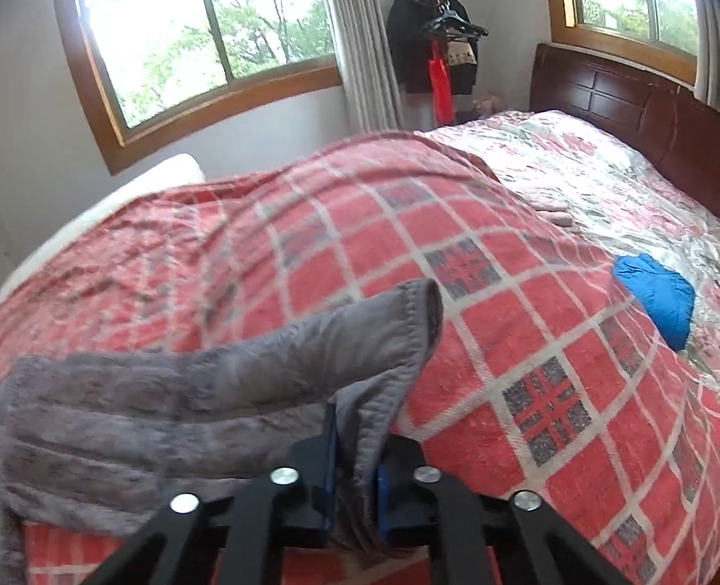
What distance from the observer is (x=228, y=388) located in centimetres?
17.5

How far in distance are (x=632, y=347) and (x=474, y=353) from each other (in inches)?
5.14

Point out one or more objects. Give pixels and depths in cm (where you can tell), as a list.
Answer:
- floral quilt [593,180]: 102.3 cm
- cuff [423,308]: 12.0 cm
- dark wooden headboard [673,106]
- bedspread [513,366]: 15.3 cm
- blue garment [662,297]
- coat stand [440,43]

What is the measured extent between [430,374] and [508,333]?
0.05 m

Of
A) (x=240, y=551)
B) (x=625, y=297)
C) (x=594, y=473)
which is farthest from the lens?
(x=625, y=297)

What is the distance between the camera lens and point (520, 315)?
175 mm

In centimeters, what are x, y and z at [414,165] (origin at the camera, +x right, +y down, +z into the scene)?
(5.8, -13.6, 32.7)

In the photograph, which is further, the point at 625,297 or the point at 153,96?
the point at 153,96

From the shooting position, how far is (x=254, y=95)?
5.102 feet

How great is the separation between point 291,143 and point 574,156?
153.0cm

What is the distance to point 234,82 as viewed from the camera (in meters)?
1.53

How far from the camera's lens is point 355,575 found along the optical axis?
108 millimetres

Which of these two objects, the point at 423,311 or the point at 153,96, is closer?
the point at 423,311

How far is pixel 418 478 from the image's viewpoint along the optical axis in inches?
2.85

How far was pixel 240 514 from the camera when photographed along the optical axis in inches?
2.23

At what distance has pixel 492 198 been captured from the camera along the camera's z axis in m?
0.29

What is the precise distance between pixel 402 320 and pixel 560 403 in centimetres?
9.8

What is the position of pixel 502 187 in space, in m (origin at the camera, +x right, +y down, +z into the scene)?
(0.166, -0.127, 0.345)
